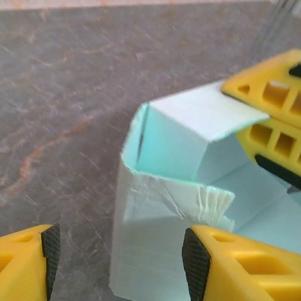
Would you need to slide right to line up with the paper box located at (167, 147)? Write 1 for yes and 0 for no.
1
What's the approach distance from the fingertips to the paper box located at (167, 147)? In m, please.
About 0.04 m
